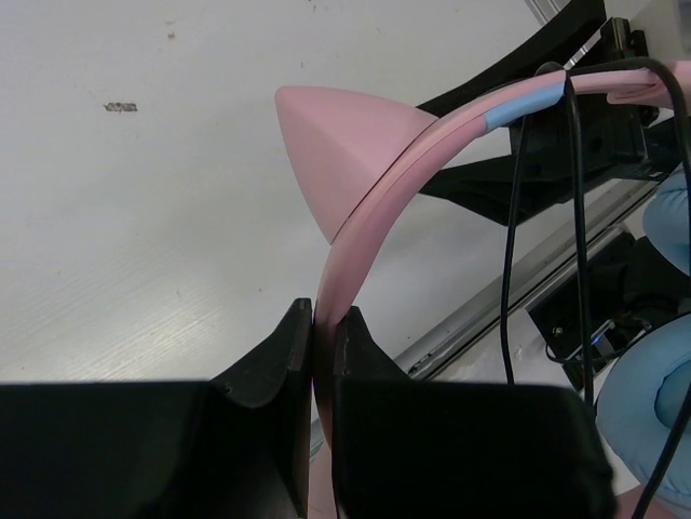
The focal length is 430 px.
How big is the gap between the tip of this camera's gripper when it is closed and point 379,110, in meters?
0.068

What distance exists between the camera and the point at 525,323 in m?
0.507

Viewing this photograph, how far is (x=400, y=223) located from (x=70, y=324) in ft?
1.163

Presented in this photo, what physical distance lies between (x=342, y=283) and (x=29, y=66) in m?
0.486

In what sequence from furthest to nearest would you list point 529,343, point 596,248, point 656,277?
point 596,248, point 529,343, point 656,277

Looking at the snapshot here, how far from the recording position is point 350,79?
1.678ft

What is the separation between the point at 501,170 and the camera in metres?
0.241

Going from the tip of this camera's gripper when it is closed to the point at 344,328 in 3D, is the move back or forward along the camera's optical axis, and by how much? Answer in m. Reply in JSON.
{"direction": "back", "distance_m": 0.038}

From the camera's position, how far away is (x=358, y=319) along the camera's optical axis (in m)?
0.119

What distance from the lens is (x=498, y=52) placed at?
575mm

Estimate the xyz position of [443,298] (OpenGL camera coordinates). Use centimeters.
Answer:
(11.4, -4.1, -49.6)

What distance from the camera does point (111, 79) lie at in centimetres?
44.3

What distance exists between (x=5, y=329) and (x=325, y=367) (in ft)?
1.336

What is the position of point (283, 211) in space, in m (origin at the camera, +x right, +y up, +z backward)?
(-0.068, 0.057, -0.465)

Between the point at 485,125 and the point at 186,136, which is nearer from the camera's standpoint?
the point at 485,125

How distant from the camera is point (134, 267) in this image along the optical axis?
1.373 feet

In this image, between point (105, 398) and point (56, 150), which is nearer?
point (105, 398)

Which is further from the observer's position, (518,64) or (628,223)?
(628,223)

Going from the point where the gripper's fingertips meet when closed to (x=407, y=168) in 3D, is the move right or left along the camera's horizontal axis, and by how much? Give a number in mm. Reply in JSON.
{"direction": "right", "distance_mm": 23}

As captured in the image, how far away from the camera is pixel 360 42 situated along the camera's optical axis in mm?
523

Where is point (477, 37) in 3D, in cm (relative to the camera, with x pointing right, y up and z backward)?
(17.9, 30.6, -57.0)

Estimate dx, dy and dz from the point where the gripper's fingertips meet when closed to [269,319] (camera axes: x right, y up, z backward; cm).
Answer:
(-7.3, -4.2, -29.4)

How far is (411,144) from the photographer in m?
0.118

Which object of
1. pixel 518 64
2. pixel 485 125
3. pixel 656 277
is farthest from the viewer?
pixel 656 277

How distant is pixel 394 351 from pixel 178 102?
360 millimetres

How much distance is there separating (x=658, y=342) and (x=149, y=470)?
195 mm

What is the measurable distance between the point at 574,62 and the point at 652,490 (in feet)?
0.708
